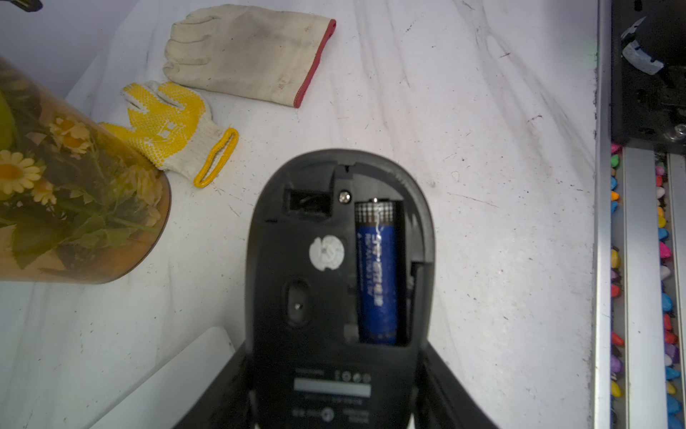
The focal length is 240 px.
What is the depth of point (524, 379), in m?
0.173
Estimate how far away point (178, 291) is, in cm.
24.3
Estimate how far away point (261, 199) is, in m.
0.078
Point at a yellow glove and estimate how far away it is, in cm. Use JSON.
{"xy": [172, 133], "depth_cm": 31.0}
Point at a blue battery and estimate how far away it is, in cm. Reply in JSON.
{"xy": [375, 213], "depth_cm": 7.5}
